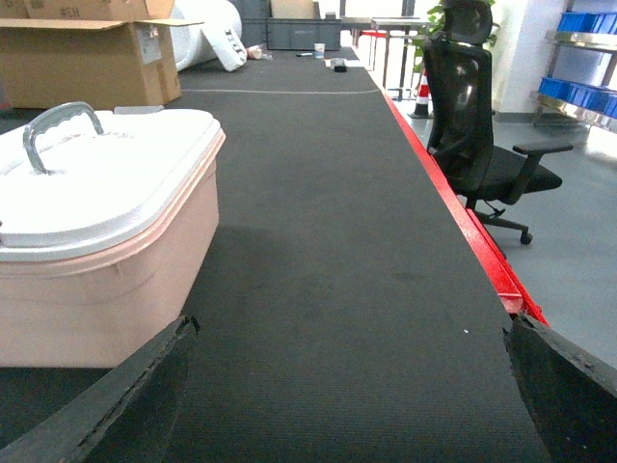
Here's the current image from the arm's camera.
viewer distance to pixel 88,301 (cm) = 28.1
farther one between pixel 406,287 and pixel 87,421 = pixel 406,287
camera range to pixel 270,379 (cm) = 35.6
